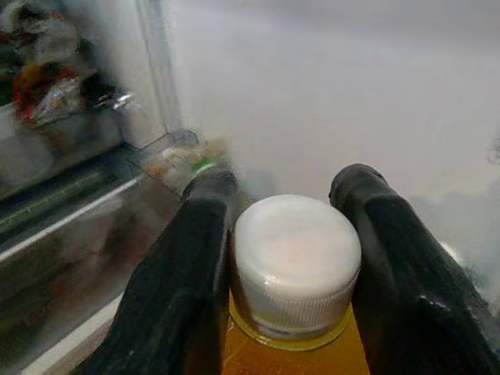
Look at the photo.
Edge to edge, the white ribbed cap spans 0.02m.
